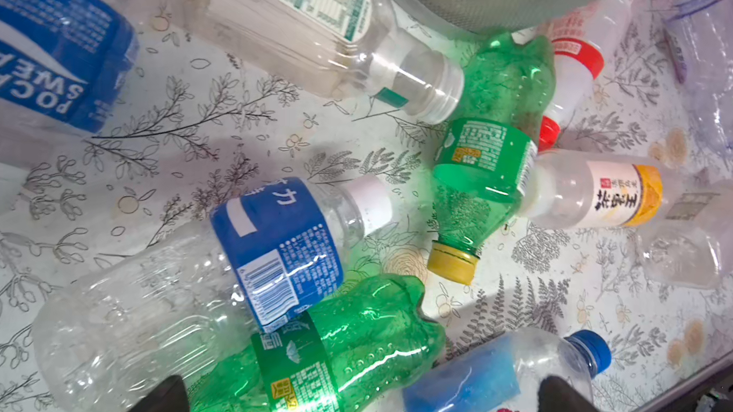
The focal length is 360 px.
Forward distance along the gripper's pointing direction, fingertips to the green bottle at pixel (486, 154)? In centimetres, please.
~14.3 cm
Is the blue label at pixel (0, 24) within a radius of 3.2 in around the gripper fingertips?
no
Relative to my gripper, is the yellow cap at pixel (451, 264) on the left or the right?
right
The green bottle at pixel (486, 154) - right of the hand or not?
yes
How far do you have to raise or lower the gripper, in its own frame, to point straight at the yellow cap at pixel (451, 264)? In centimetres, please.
5.3 cm down
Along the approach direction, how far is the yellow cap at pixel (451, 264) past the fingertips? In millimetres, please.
~121 mm
